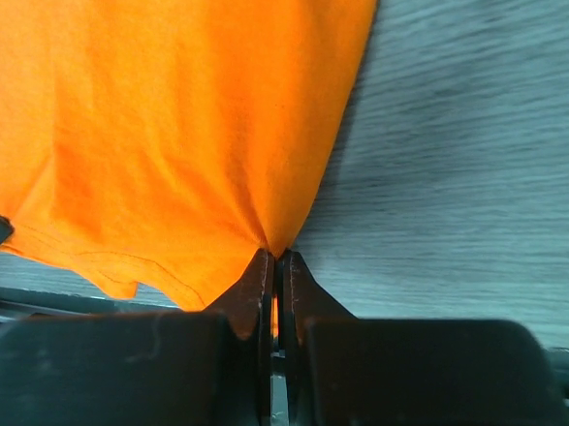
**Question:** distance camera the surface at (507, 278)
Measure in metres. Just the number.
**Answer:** 0.123

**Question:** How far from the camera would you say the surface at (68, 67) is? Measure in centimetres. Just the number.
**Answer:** 14.9

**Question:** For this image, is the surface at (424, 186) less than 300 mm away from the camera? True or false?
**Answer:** true

